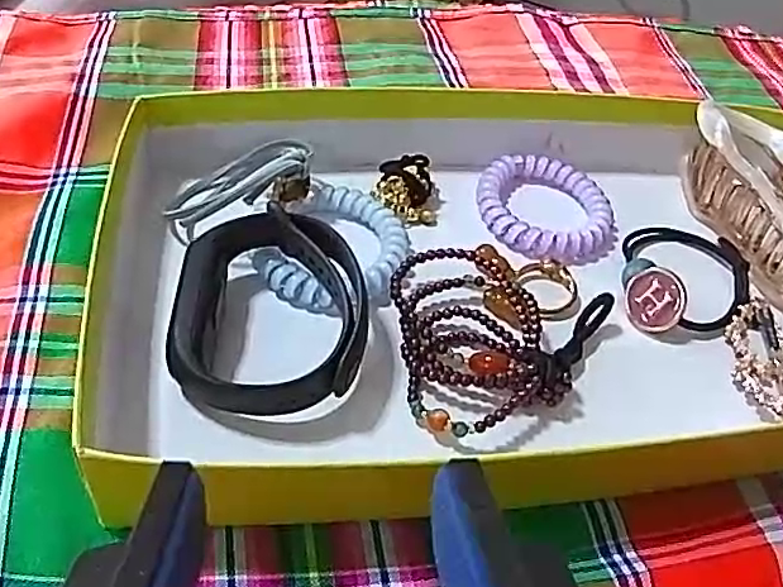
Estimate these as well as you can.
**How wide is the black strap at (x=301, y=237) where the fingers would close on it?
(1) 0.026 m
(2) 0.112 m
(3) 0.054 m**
(3)

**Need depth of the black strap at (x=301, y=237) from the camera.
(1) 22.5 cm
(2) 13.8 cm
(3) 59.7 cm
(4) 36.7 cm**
(1)

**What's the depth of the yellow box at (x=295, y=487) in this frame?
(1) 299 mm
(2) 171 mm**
(2)

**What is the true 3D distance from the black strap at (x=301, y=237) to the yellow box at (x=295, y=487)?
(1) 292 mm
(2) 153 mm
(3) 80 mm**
(3)

